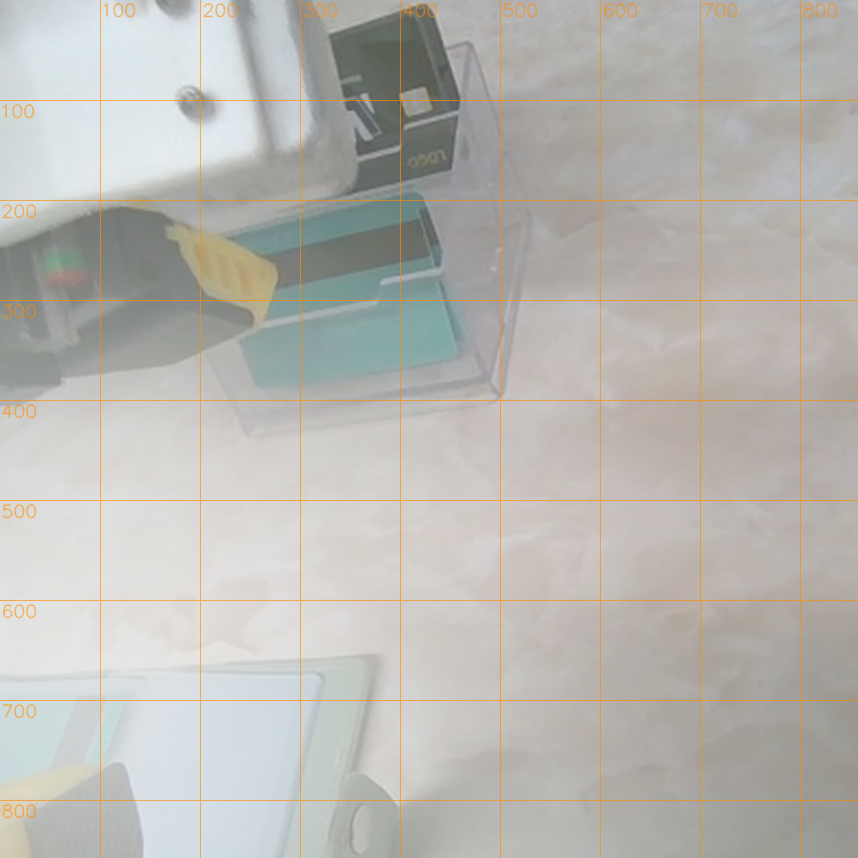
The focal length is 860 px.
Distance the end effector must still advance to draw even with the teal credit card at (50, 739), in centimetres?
13.3 centimeters
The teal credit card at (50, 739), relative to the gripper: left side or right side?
left
